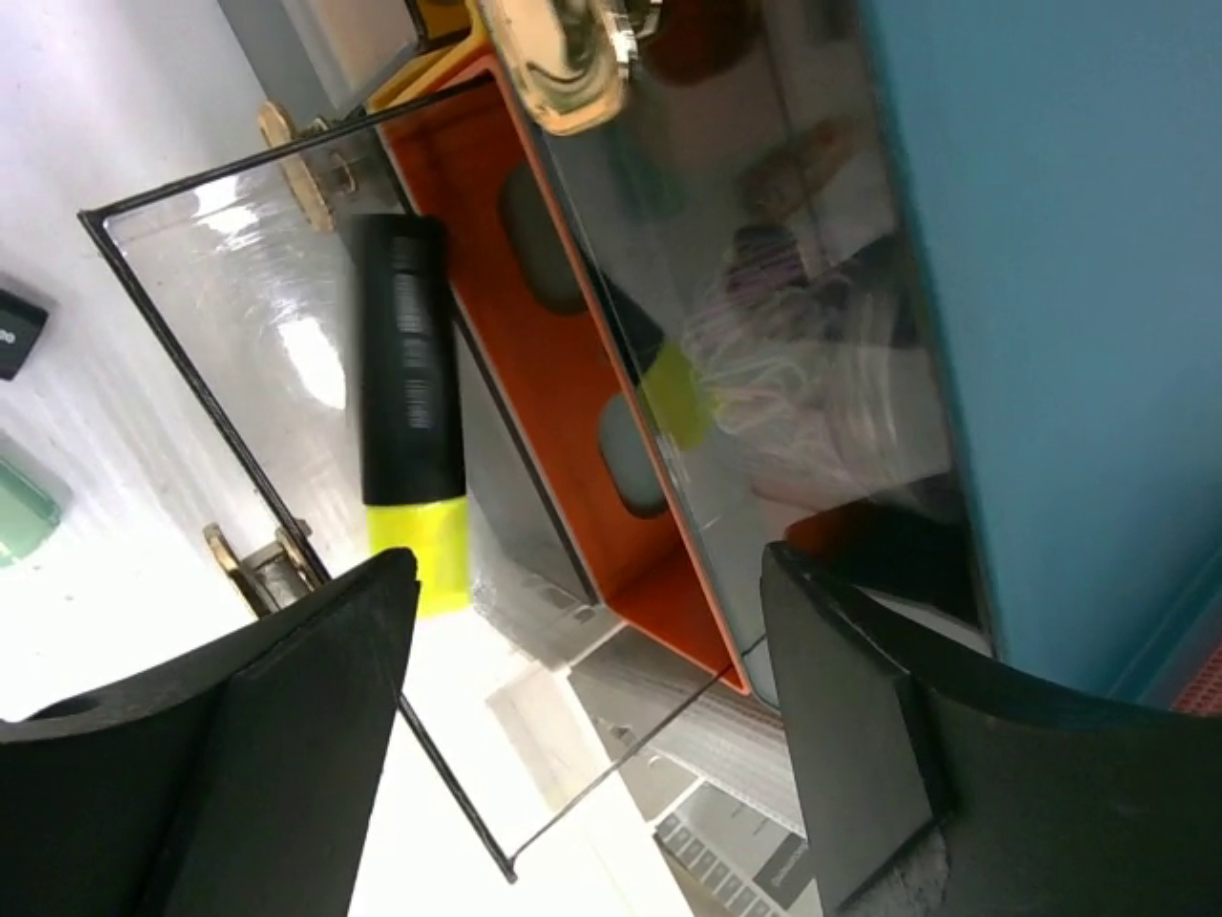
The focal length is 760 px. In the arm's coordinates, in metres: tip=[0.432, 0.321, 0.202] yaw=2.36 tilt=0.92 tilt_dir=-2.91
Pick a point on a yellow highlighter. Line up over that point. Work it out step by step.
Yellow highlighter: at (411, 459)
Going straight down, the gripper lands at: (462, 513)
Offset right in the picture ≈ -0.013 m
Offset up in the picture ≈ 0.016 m
Picture right, in the arm's axes = (cos(yaw), sin(yaw)) = (cos(2.36), sin(2.36)) = (-0.710, 0.704)
Picture up, in the arm's axes = (-sin(yaw), cos(yaw)) = (-0.704, -0.710)
Move = offset right × picture right + offset up × picture up = -0.013 × (-0.710, 0.704) + 0.016 × (-0.704, -0.710) = (-0.002, -0.021) m
Goal = tip + move = (0.432, 0.321) + (-0.002, -0.021) = (0.430, 0.300) m
Length of the move = √((-0.002)² + (-0.021)²) = 0.021 m
Lined up before moving (within 0.02 m)? 0.021 ≥ 0.02, so no
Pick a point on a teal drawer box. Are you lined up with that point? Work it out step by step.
Teal drawer box: at (1070, 287)
Going straight down, the gripper lands at: (462, 513)
Offset right in the picture ≈ 0.042 m
Offset up in the picture ≈ 0.049 m
Picture right, in the arm's axes = (cos(yaw), sin(yaw)) = (cos(2.36), sin(2.36)) = (-0.710, 0.704)
Picture up, in the arm's axes = (-sin(yaw), cos(yaw)) = (-0.704, -0.710)
Move = offset right × picture right + offset up × picture up = 0.042 × (-0.710, 0.704) + 0.049 × (-0.704, -0.710) = (-0.064, -0.005) m
Goal = tip + move = (0.432, 0.321) + (-0.064, -0.005) = (0.368, 0.316) m
Length of the move = √((-0.064)² + (-0.005)²) = 0.064 m
Lined up (within 0.02 m)? 0.064 ≥ 0.02, so no
